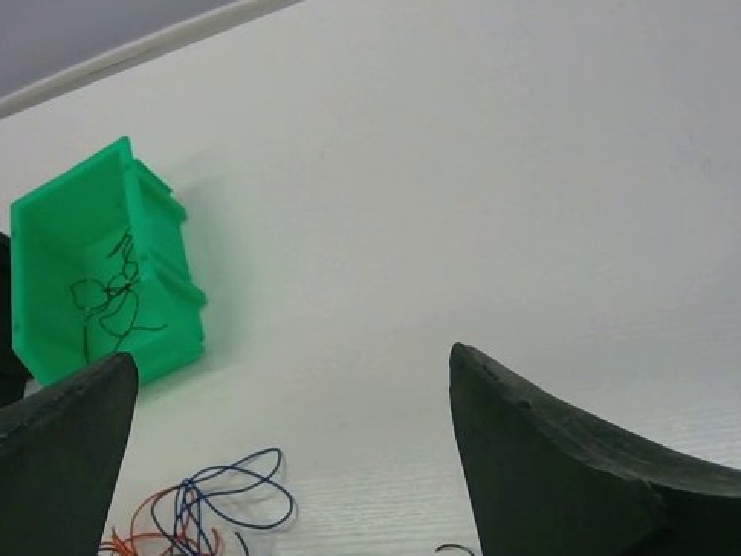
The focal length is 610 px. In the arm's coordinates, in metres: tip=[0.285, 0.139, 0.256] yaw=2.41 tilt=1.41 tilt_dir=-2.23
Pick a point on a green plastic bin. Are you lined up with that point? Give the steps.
Green plastic bin: at (100, 271)
Spot straight below the gripper: (481, 511)
Gap right in the image ≈ -0.292 m
Gap up in the image ≈ 0.220 m
Image right, in the arm's axes = (cos(yaw), sin(yaw)) = (cos(2.41), sin(2.41)) = (-0.744, 0.668)
Image up, in the arm's axes = (-sin(yaw), cos(yaw)) = (-0.668, -0.744)
Move = gap right * image right + gap up * image up = -0.292 * (-0.744, 0.668) + 0.220 * (-0.668, -0.744) = (0.070, -0.359) m
Target = tip + move = (0.285, 0.139) + (0.070, -0.359) = (0.355, -0.220) m
Length of the move = sqrt(0.070^2 + (-0.359)^2) = 0.366 m
Lined up (within 0.02 m)? 0.366 >= 0.02, so no
